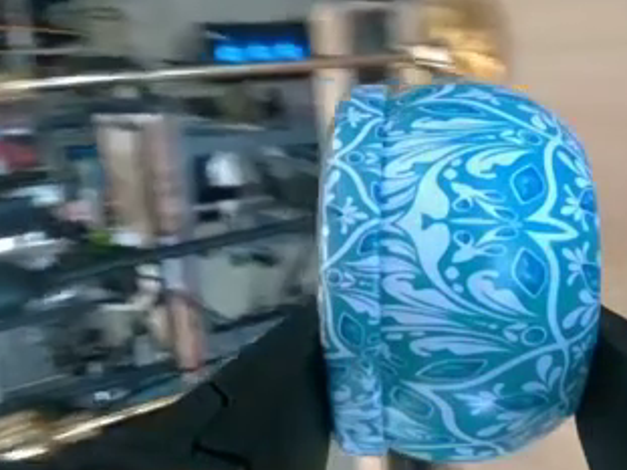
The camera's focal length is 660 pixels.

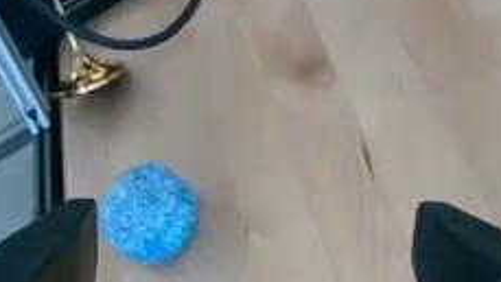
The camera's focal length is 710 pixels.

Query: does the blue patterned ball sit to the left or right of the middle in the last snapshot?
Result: left
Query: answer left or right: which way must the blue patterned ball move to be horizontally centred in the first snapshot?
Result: left
